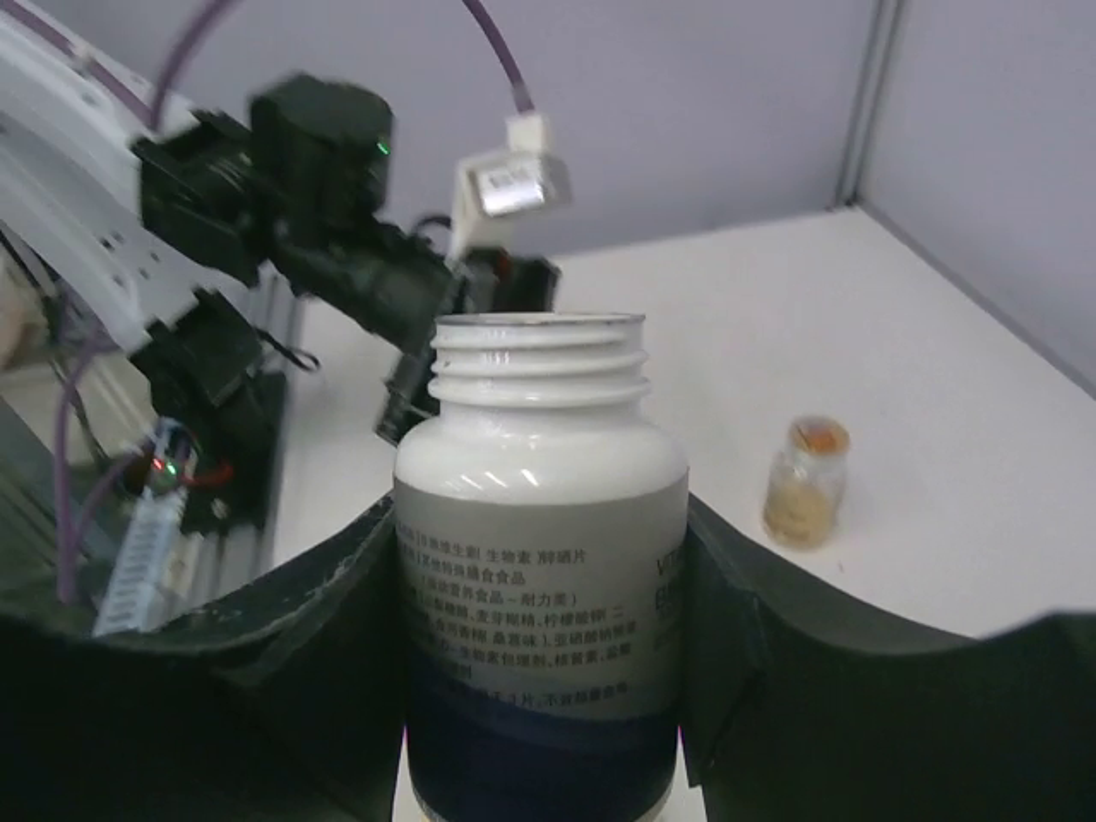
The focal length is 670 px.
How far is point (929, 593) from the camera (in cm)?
45.6
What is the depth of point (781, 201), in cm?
92.1
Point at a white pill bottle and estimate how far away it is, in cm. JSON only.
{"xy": [542, 497], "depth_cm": 9.6}
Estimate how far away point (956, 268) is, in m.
0.758
